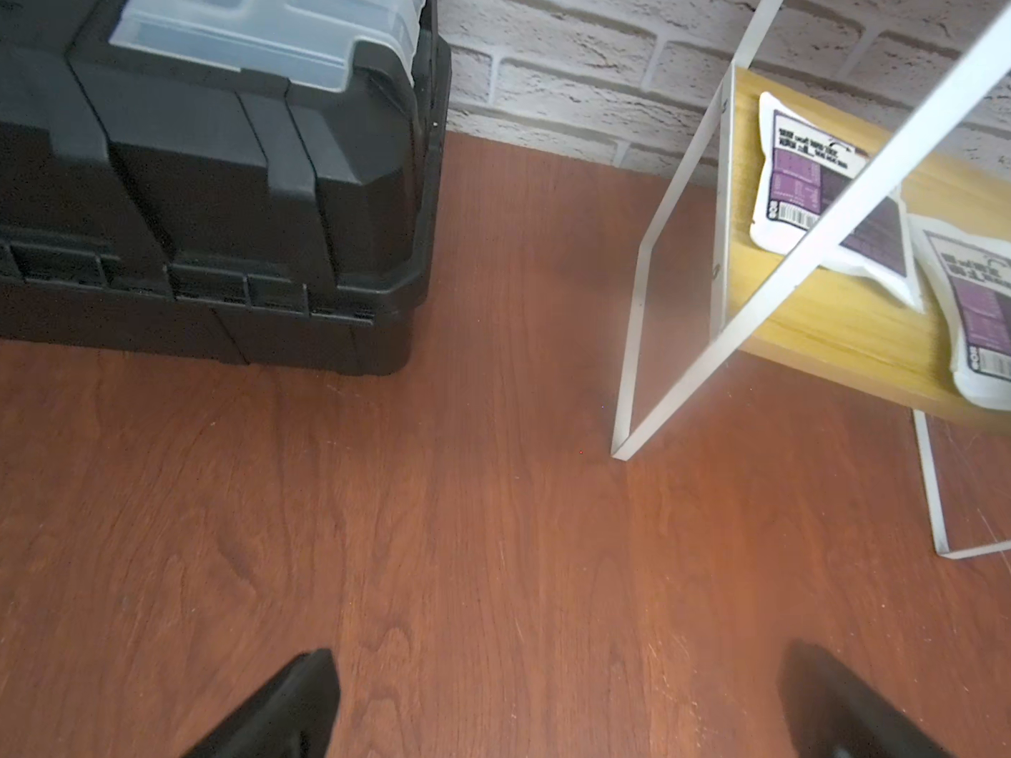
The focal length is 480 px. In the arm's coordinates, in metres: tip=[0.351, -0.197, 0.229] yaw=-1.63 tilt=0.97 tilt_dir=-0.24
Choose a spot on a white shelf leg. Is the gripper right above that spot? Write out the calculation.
White shelf leg: pixel (948, 100)
Going straight down, the gripper lands at: (472, 661)
Offset right in the image ≈ 0.088 m
Offset up in the image ≈ 0.118 m
Image right, in the arm's axes = (cos(yaw), sin(yaw)) = (cos(-1.63), sin(-1.63)) = (-0.059, -0.998)
Image up, in the arm's axes = (-sin(yaw), cos(yaw)) = (0.998, -0.059)
Move = offset right × image right + offset up × image up = 0.088 × (-0.059, -0.998) + 0.118 × (0.998, -0.059) = (0.113, -0.095) m
New position = tip + move = (0.351, -0.197) + (0.113, -0.095) = (0.464, -0.292) m
Length of the move = √(0.113² + (-0.095)²) = 0.148 m
Lined up (within 0.02 m)? 0.148 ≥ 0.02, so no
